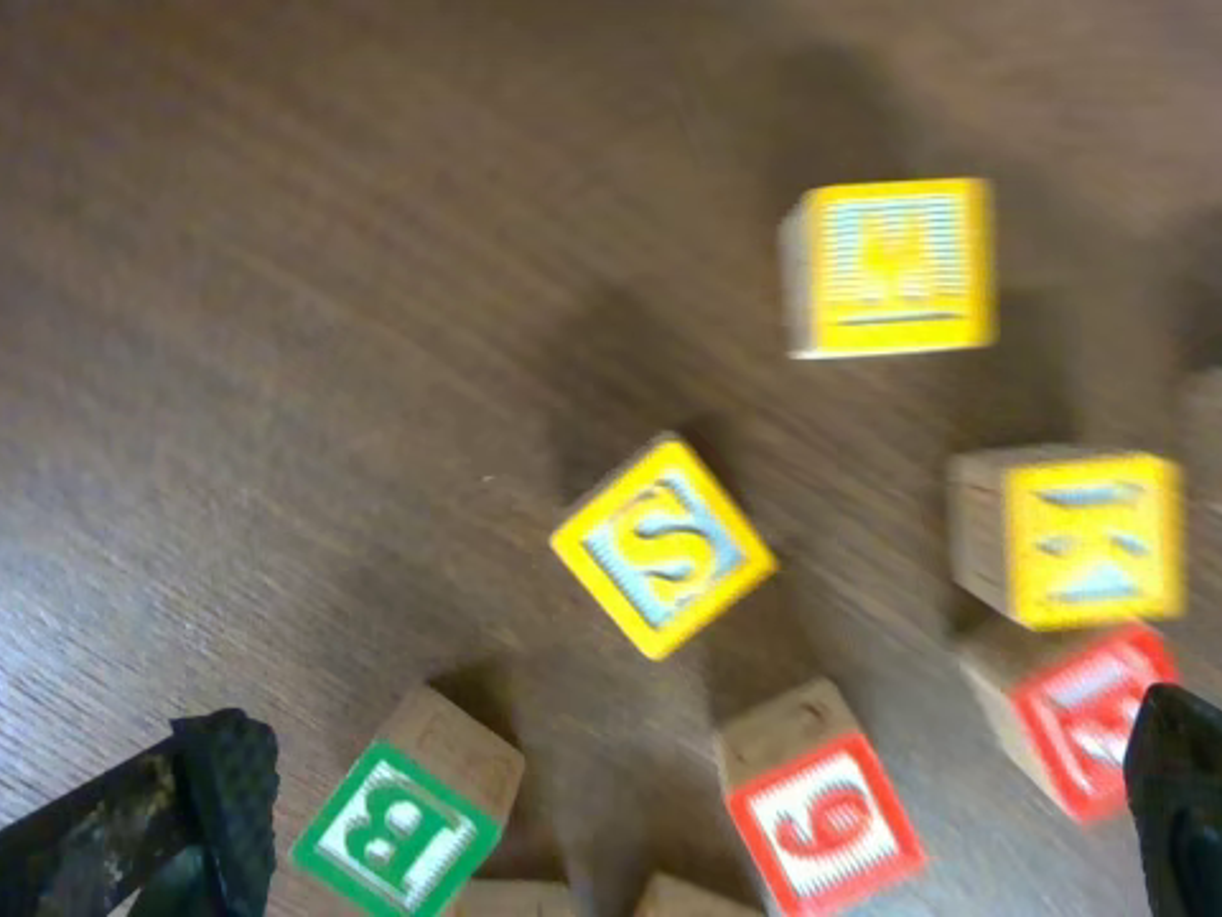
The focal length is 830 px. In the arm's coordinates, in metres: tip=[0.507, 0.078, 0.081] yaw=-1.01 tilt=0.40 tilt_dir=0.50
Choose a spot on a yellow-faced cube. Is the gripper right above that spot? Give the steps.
Yellow-faced cube: pixel (660, 546)
Going straight down, the gripper lands at: (663, 624)
Gap right in the picture ≈ 0.000 m
Gap up in the picture ≈ 0.014 m
Picture right, in the arm's axes = (cos(yaw), sin(yaw)) = (cos(-1.01), sin(-1.01)) = (0.532, -0.847)
Picture up, in the arm's axes = (-sin(yaw), cos(yaw)) = (0.847, 0.532)
Move = gap right × picture right + gap up × picture up = 0.000 × (0.532, -0.847) + 0.014 × (0.847, 0.532) = (0.012, 0.007) m
Target = tip + move = (0.507, 0.078) + (0.012, 0.007) = (0.519, 0.085) m
Distance to move = √(0.012² + 0.007²) = 0.014 m
Lined up (within 0.02 m)? 0.014 < 0.02, so yes
